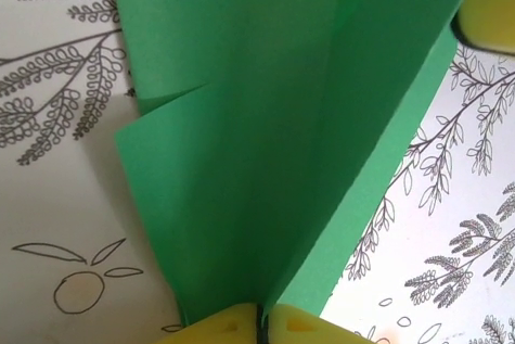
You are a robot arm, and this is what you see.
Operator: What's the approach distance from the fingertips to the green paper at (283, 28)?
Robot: Approx. 0.024 metres
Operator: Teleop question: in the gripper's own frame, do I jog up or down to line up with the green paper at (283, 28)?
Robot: Up
